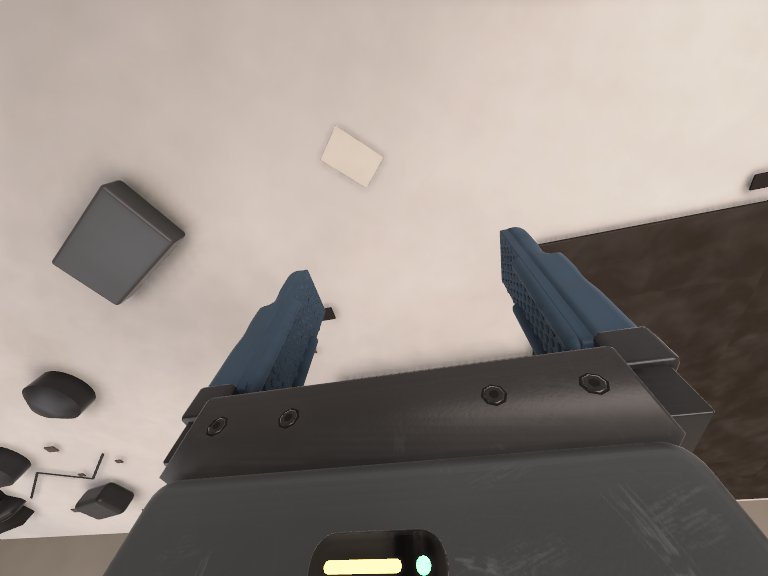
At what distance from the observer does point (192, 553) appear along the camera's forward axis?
0.153 feet

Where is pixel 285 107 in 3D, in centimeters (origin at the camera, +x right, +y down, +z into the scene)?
(-10.2, -18.6, 30.8)

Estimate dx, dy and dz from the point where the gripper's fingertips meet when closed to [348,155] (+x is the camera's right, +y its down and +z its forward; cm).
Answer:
(-4.9, -13.8, 17.4)

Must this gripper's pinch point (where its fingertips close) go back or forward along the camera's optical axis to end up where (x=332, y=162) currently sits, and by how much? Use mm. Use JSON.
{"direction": "forward", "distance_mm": 179}

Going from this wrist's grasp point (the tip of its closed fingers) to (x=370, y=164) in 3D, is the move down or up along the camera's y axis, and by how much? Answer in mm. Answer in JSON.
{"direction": "up", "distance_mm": 130}

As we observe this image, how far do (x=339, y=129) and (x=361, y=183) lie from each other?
59 mm

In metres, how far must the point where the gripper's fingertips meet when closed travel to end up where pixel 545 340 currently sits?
0.073

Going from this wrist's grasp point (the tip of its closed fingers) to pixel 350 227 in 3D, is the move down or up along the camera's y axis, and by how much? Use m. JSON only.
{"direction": "up", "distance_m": 0.069}

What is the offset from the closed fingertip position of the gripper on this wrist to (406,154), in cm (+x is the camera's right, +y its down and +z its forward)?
(1.4, -13.9, 17.4)

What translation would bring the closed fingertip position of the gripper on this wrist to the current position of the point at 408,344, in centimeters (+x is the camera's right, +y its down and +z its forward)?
(2.9, 9.7, 32.3)

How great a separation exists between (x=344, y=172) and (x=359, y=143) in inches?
1.38

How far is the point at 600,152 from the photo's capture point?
317 millimetres

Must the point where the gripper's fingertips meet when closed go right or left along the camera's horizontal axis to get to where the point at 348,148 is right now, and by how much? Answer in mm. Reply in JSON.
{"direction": "left", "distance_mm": 49}

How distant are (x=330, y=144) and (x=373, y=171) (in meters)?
0.053

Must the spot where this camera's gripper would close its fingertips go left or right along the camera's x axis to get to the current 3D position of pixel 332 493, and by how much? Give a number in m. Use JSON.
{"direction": "left", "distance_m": 0.019}

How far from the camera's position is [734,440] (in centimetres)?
55.8

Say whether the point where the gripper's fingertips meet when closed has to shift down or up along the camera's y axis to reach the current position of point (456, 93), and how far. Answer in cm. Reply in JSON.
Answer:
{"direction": "up", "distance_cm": 18.5}

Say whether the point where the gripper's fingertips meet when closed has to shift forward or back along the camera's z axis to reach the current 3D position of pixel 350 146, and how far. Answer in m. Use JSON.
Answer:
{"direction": "forward", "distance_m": 0.169}

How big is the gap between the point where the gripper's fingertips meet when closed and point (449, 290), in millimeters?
278

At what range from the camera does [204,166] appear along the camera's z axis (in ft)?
1.126
